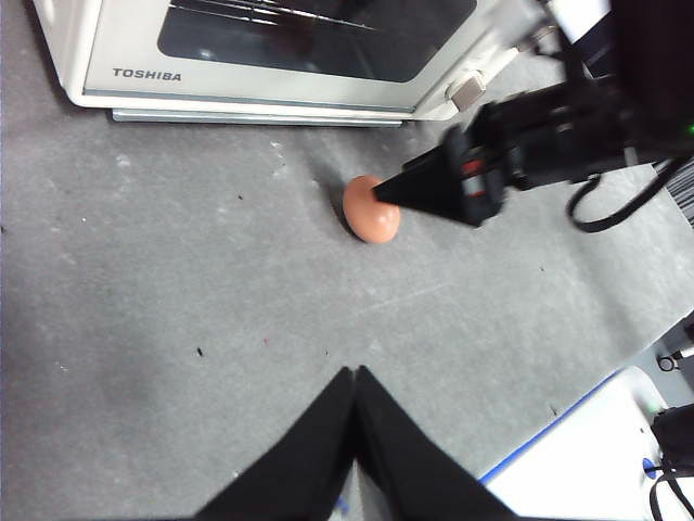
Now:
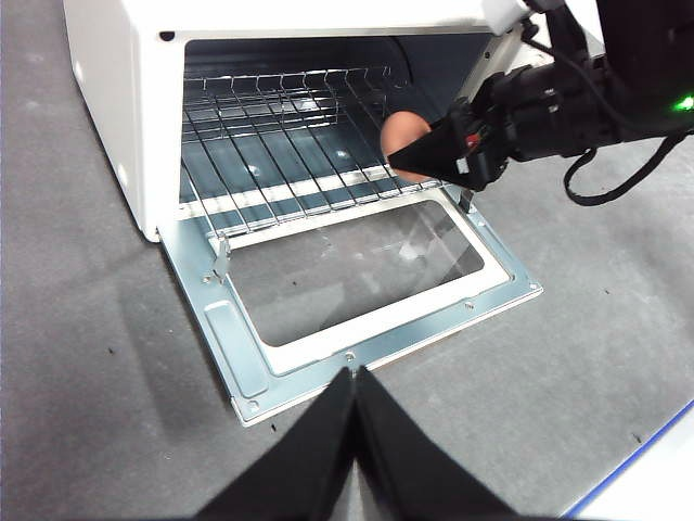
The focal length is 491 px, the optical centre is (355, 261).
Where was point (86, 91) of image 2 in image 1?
out of view
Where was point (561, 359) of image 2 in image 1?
[496, 326]
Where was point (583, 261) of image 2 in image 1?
[525, 236]
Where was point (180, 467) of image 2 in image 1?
[79, 382]
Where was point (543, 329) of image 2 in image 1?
[484, 294]
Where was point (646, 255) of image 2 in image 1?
[578, 242]
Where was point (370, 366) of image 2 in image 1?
[314, 301]
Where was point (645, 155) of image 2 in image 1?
hidden
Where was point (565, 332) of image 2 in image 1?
[503, 301]
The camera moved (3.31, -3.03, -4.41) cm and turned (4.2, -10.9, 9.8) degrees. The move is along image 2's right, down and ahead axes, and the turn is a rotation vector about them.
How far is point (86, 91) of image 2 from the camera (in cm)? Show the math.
In image 1: out of view, so can't triangulate
Depth: about 41.1 cm
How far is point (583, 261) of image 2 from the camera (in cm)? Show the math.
In image 1: (525, 236)
Lens distortion: small
Corrected for the turn = (525, 236) rotated by (-4.2, 10.9, -9.8) degrees = (633, 232)
Parallax in x = 633 - 583 = 50 px
Pixels from centre = 633 - 355 = 278 px
Depth = (focal length * move right - pixels from centre * move ahead) / parallax = (491 * 3.31 - 278 * (-4.41)) / 50 = (1625.21 - (-1225.98)) / 50 = 2851.19 / 50 = 57.0 cm
